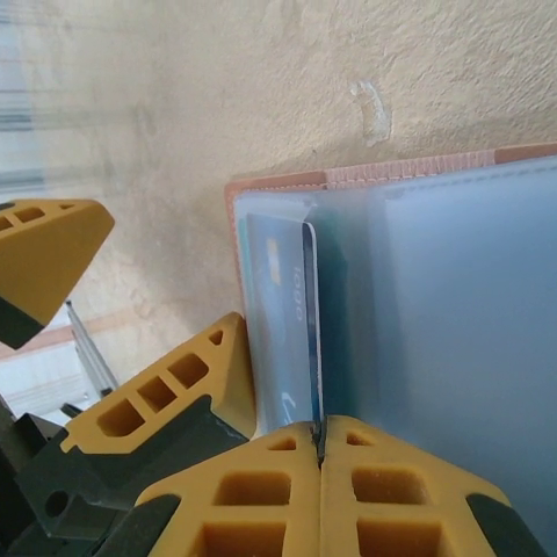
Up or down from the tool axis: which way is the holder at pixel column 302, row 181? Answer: It's up in the gripper's frame.
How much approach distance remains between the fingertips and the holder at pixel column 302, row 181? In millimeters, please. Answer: That'd be 50 mm.
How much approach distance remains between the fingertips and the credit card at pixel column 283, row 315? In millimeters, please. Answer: That'd be 40 mm.
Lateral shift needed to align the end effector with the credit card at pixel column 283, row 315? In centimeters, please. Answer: My estimate is 1.2 cm to the left.
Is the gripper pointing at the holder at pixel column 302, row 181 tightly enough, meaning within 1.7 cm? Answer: No
